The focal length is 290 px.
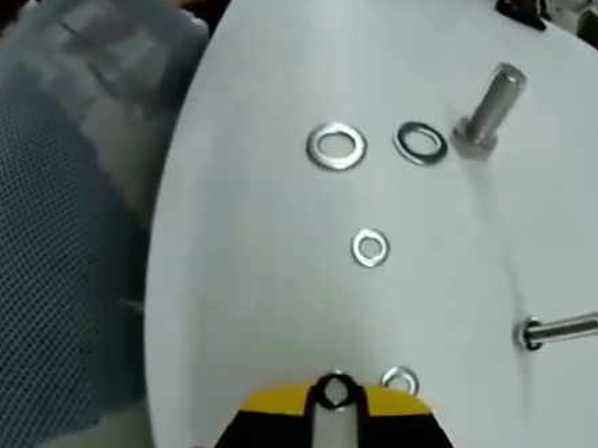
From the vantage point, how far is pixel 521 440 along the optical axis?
83mm

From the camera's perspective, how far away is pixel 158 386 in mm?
118

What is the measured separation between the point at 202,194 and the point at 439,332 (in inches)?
5.86

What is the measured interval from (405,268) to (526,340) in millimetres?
80

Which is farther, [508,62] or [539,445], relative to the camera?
[508,62]

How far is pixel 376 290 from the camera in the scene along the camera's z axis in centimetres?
13.0

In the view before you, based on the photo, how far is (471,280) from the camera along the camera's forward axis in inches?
4.98

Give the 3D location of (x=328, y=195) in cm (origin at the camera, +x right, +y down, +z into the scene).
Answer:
(1.6, -1.5, 15.4)

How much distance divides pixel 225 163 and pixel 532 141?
8.99 inches

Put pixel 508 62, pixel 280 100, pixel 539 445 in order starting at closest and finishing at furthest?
pixel 539 445, pixel 280 100, pixel 508 62

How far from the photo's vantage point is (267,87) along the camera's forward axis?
0.658 feet

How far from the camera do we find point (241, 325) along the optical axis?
129 millimetres

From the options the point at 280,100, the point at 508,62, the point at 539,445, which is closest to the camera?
the point at 539,445

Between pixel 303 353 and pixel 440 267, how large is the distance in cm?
8.0

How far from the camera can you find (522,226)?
13.6cm

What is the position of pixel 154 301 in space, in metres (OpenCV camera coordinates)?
(-0.079, 0.039, 0.138)

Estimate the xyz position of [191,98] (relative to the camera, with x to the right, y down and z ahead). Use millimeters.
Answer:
(-88, -104, 207)

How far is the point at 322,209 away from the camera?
15.1cm

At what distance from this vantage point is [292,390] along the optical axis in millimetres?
93

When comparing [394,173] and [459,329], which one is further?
[394,173]

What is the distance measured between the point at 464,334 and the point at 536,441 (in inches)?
3.46

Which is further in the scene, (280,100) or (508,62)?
(508,62)

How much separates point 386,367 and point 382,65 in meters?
0.219
